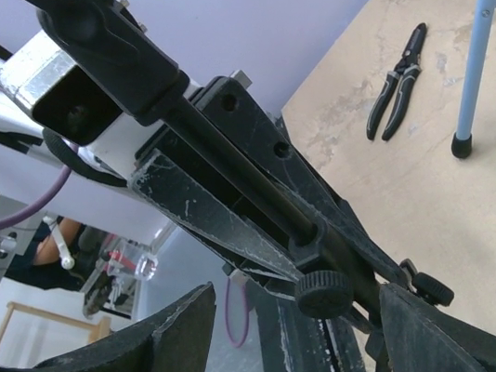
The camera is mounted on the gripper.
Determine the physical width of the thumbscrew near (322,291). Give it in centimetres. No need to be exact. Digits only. 2
